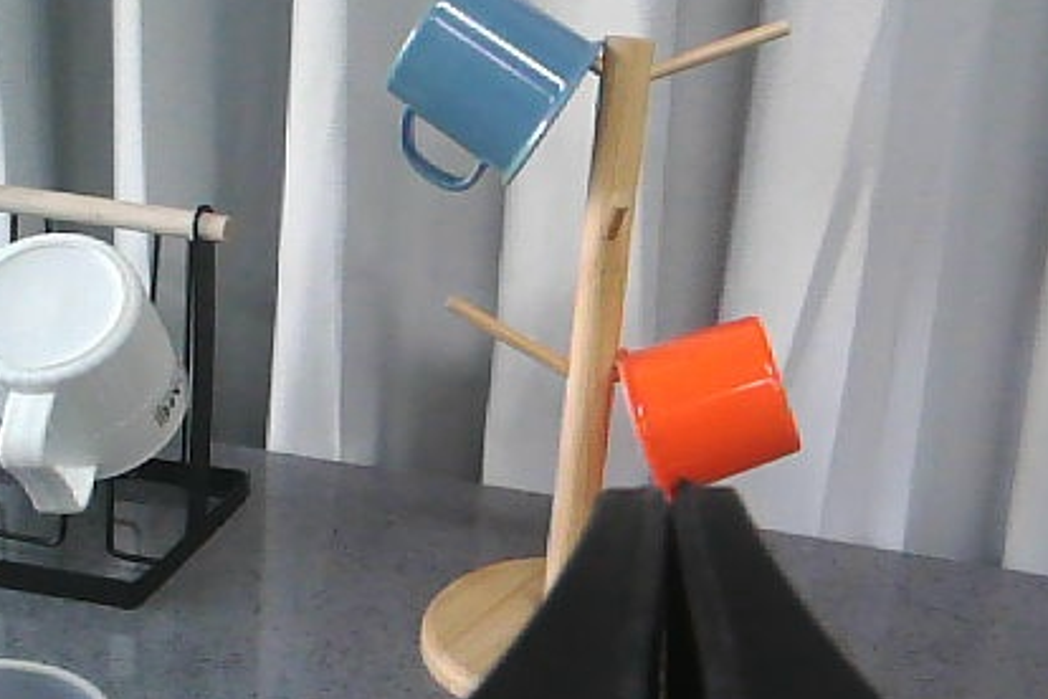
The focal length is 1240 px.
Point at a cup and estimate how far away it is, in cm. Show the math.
Position in the image: (487, 67)
Endpoints: (407, 36), (544, 132)
Size in pixels = sqrt((544 - 407)**2 + (132 - 36)**2) = 167 px
Actual size ~ 6.7 cm
Depth = focal length * actual size / size in pixels = 1240 * 6.7 / 167 = 49.7 cm
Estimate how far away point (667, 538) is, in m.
0.100
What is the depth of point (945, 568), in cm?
71.7
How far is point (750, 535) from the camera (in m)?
0.102
